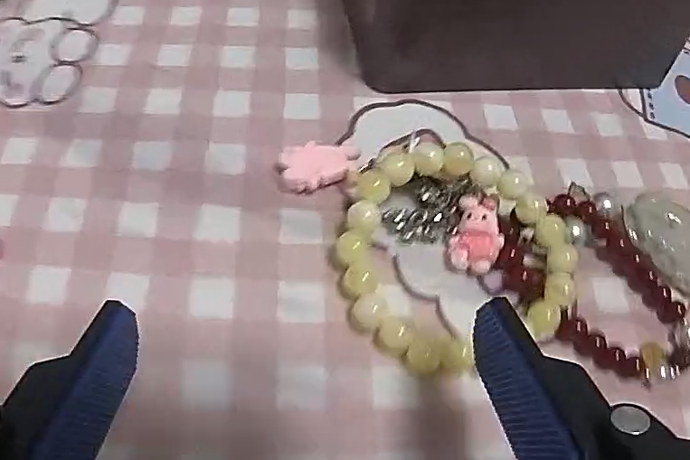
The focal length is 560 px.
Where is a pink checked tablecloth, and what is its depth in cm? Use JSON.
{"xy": [174, 246], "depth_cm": 15.9}
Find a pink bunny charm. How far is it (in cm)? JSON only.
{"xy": [475, 234], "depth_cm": 16.2}
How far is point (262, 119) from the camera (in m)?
0.19
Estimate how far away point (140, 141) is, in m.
0.18
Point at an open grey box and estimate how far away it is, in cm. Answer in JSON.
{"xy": [500, 11], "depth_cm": 17.6}
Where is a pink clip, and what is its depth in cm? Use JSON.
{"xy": [316, 162], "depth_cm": 17.5}
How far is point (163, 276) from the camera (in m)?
0.15
